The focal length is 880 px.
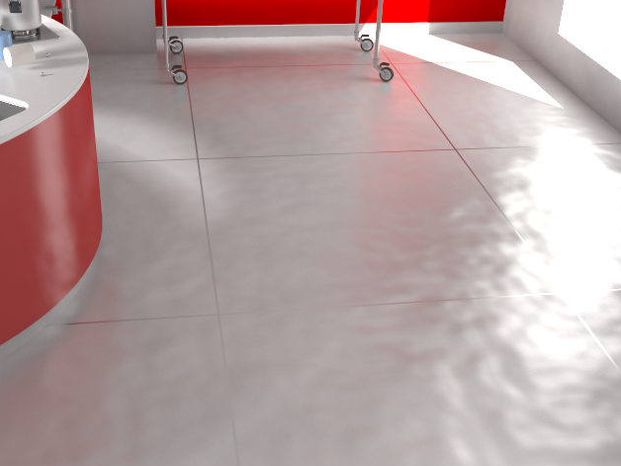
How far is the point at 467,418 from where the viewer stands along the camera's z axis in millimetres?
3136

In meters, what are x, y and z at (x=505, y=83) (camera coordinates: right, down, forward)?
(1.36, -1.04, 6.14)

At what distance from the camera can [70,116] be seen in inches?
131

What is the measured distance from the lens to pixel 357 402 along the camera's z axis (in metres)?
3.18

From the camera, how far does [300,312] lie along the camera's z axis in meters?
3.65

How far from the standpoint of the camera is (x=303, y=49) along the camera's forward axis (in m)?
6.61

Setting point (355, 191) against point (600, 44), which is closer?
point (355, 191)

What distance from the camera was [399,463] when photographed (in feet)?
9.61

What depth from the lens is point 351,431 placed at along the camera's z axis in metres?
3.05

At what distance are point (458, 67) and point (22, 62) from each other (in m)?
3.71

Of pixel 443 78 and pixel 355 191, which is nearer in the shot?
pixel 355 191

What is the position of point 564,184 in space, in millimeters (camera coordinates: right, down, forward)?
(1377, -264, 4791)

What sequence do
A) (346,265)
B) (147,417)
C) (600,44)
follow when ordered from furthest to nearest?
(600,44), (346,265), (147,417)

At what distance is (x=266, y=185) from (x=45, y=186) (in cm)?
160

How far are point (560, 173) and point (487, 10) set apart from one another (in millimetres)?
2617

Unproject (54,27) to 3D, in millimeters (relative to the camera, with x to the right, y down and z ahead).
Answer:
(-1181, -950, 4012)

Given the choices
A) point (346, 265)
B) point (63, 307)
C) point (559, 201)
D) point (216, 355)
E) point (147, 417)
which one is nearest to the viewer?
point (147, 417)

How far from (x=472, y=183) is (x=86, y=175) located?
2.14m

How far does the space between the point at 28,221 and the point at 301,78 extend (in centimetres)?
322

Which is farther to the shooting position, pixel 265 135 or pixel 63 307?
pixel 265 135

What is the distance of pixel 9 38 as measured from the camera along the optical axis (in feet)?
11.6

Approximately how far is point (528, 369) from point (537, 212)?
132 cm

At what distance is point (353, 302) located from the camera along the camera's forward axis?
12.2 ft
